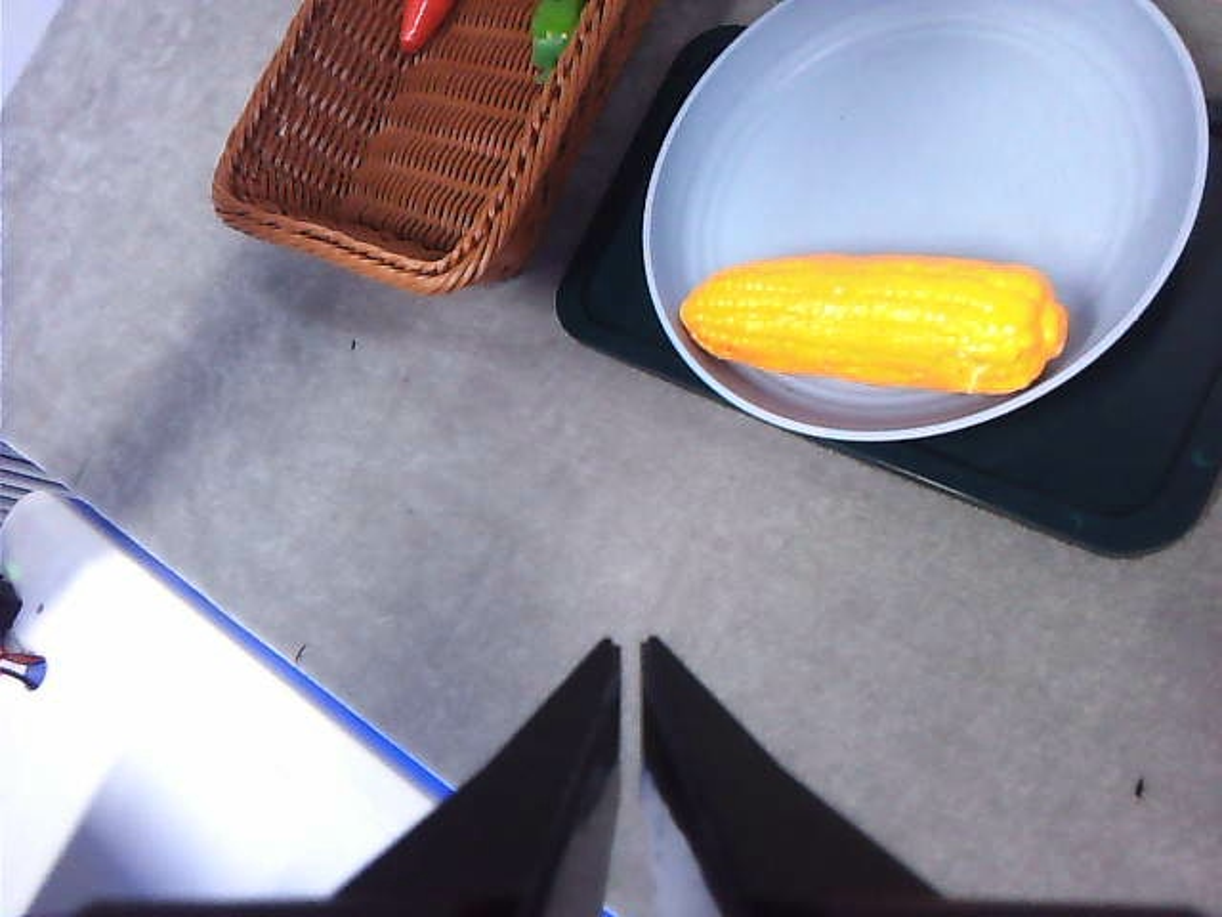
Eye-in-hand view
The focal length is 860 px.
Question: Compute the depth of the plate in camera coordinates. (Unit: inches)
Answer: 13.5 inches

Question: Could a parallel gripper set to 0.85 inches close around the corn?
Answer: no

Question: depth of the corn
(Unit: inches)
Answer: 11.4 inches

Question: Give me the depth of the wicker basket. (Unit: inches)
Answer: 17.7 inches

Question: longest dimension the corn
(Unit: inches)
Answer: 5.3 inches

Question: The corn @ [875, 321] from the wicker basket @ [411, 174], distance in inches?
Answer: 10.8 inches

